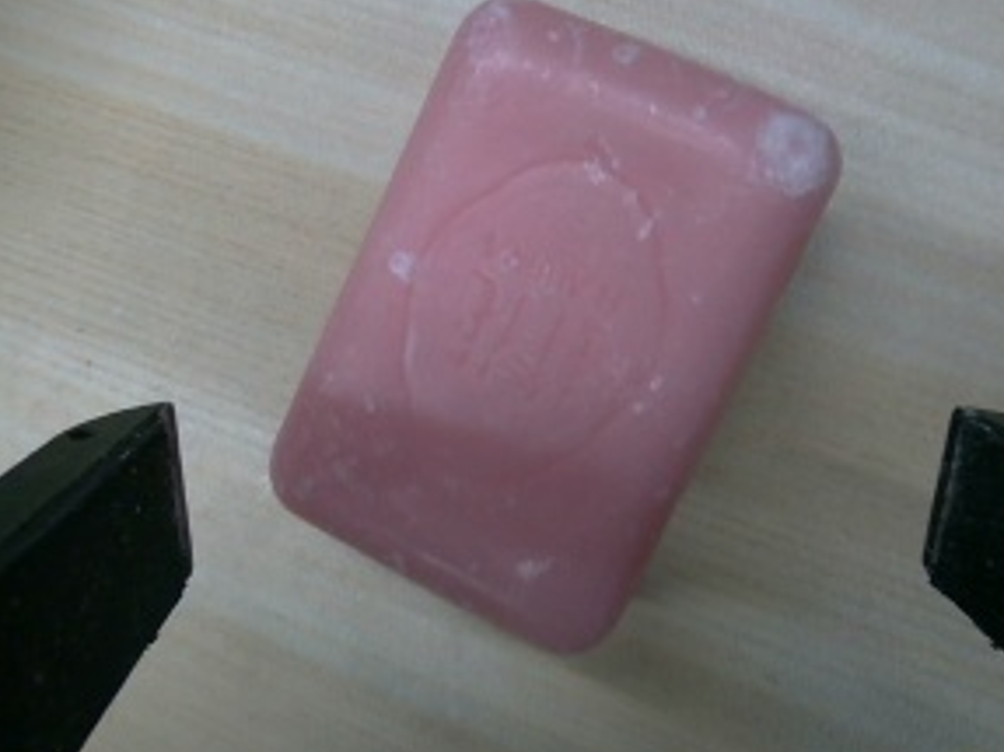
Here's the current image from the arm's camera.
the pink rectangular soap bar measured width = 49 mm
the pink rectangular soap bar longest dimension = 73 mm
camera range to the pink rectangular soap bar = 92 mm
